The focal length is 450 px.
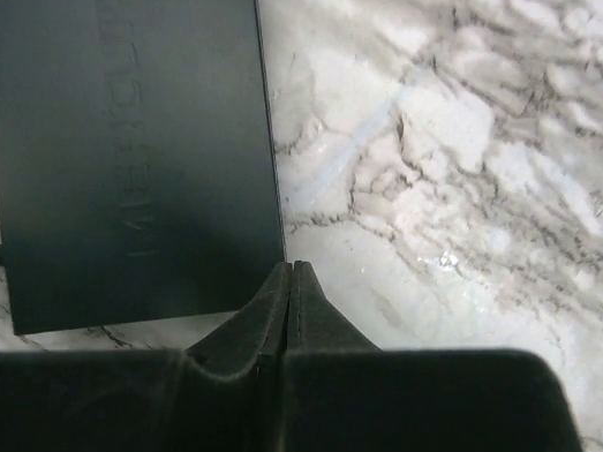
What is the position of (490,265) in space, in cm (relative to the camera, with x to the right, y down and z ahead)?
(7.9, 1.7, 18.8)

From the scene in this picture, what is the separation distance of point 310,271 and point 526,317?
111 millimetres

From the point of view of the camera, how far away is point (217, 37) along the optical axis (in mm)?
156

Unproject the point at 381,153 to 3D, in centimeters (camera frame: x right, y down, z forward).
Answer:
(3.3, -3.0, 18.5)

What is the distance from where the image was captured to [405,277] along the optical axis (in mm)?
188

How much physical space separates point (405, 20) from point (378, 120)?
0.140 feet

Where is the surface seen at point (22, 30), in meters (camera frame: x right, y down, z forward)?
(-0.096, -0.067, 0.154)

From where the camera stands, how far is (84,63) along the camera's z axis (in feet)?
0.509

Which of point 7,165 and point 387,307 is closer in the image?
point 7,165

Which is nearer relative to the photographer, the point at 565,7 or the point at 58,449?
the point at 58,449

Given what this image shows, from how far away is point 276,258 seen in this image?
16.1 centimetres

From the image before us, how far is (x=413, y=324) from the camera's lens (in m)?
0.189

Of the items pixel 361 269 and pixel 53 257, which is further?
pixel 361 269

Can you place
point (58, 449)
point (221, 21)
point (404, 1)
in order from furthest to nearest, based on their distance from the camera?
point (404, 1)
point (221, 21)
point (58, 449)

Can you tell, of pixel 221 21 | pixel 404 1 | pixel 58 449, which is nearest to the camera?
pixel 58 449

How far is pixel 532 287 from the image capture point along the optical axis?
18.9 cm

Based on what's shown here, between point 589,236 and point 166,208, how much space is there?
0.565 feet

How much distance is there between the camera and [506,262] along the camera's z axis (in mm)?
188

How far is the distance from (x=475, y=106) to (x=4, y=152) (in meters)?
0.178

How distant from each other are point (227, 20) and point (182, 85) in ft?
0.091

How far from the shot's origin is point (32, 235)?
158 millimetres

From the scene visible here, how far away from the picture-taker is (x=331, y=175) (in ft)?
0.608

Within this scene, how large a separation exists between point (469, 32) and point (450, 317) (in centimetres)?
11.9
